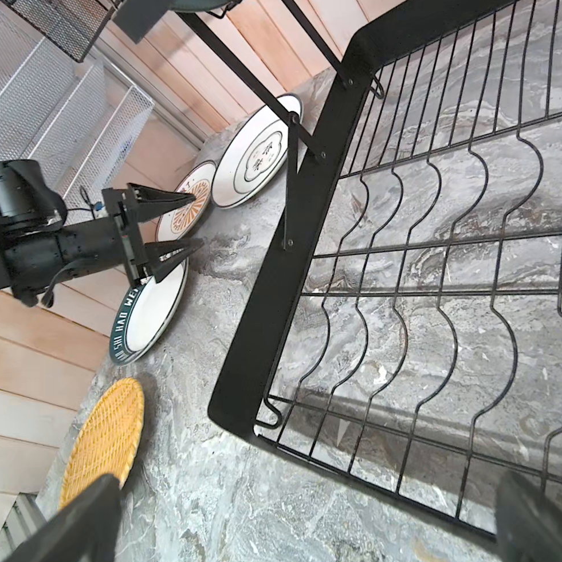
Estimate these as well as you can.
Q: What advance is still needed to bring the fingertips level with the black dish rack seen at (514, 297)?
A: 0.153 metres
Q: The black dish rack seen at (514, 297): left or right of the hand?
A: Right
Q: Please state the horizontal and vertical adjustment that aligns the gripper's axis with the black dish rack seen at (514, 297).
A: Right: 0.138 metres, down: 0.037 metres
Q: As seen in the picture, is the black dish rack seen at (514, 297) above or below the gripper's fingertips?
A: Above
